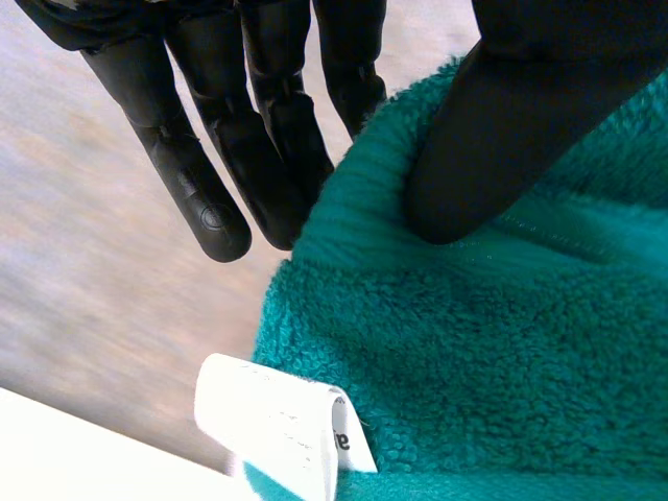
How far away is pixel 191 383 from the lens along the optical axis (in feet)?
1.87

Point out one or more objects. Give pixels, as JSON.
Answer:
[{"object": "white label", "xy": [277, 423]}, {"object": "green towel", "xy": [491, 356]}]
